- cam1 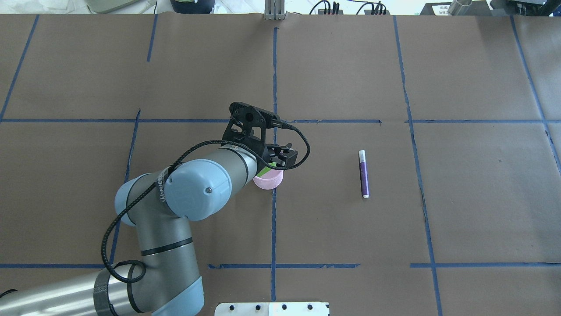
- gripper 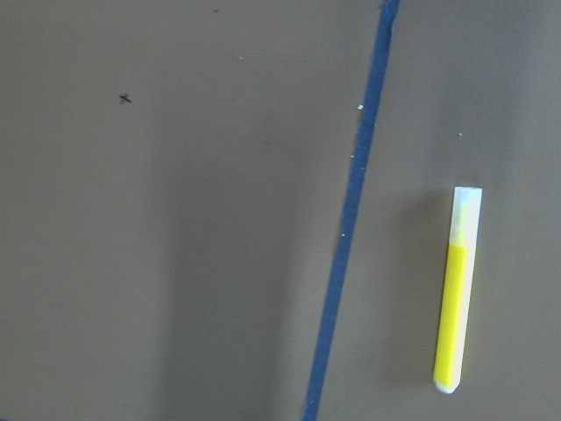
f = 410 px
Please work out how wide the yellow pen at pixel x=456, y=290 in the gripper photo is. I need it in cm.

About 1.7cm

